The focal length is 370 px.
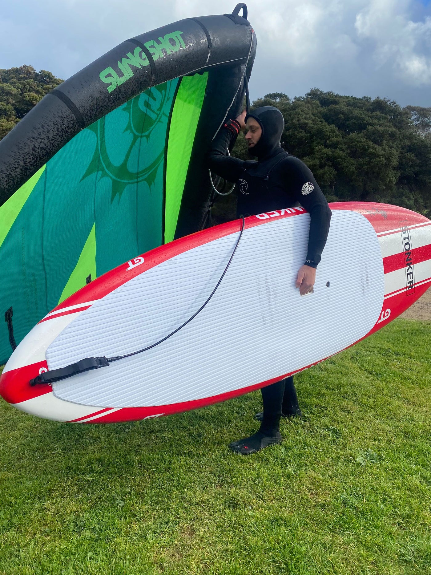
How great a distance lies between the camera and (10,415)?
296 cm

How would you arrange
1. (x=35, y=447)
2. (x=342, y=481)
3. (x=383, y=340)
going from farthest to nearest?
(x=383, y=340)
(x=35, y=447)
(x=342, y=481)

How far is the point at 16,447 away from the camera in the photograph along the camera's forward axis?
97.0 inches

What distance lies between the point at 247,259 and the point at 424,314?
5.66 metres

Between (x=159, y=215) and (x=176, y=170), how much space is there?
0.39 meters

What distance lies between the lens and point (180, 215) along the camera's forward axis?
3.09m

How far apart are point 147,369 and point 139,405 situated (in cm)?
19

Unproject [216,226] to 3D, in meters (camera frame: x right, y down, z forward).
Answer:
(0.01, -0.38, 2.29)

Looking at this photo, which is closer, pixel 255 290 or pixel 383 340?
pixel 255 290

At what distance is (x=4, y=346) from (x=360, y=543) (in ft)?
7.56

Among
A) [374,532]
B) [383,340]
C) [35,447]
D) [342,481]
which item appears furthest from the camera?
[383,340]

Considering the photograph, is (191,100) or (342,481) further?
(191,100)

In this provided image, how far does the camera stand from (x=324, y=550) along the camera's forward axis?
64.1 inches

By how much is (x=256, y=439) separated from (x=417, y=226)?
7.33 feet

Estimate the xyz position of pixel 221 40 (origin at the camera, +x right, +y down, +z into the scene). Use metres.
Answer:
(0.03, -1.26, 1.90)

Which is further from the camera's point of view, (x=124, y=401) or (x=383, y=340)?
(x=383, y=340)

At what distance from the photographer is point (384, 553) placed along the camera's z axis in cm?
162

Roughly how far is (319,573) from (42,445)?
1.83m

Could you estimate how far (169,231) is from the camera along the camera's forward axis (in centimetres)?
326

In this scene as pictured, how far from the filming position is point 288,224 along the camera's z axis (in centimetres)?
231

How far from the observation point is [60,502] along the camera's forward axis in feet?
6.28

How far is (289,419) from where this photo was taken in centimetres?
272

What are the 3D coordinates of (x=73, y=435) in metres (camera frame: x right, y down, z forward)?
(-0.98, 1.02, 2.58)
